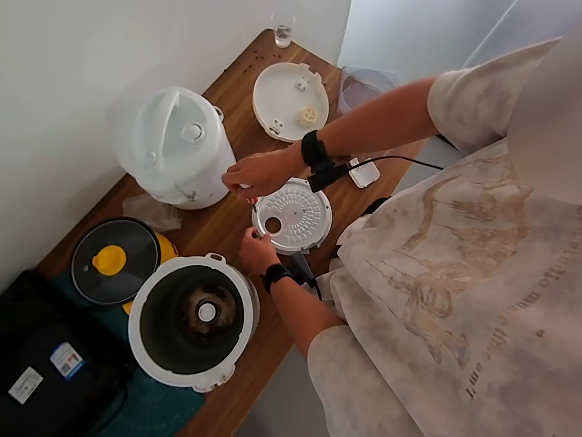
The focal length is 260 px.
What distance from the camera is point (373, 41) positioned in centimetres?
150.3

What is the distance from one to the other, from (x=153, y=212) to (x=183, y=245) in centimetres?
12.7

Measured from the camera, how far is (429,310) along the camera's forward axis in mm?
228

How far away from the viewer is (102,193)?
0.683 meters

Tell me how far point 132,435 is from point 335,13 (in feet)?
6.135

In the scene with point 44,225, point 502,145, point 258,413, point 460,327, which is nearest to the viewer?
point 460,327

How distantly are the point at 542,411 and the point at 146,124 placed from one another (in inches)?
24.40

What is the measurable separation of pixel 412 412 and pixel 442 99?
0.326 meters

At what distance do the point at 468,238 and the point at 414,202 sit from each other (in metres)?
0.092

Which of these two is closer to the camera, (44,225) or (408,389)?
(408,389)

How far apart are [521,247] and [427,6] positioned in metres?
1.601

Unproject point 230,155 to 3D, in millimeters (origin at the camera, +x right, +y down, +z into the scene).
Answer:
(-153, -160, 672)

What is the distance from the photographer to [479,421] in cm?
17.4

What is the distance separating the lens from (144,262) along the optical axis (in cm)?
61.8

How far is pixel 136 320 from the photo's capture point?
1.504ft

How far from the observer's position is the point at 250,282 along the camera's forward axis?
0.612m

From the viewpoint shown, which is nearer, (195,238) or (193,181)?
(193,181)

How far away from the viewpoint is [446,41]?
1.417 m

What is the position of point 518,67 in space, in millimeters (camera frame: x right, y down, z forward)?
(224, -149, 260)

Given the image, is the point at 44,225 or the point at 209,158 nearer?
the point at 209,158

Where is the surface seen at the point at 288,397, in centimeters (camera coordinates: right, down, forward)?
(-1.7, 104.5, 153.7)

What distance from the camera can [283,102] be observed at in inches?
28.42

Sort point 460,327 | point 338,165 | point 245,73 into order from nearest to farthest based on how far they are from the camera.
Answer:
point 460,327 < point 338,165 < point 245,73
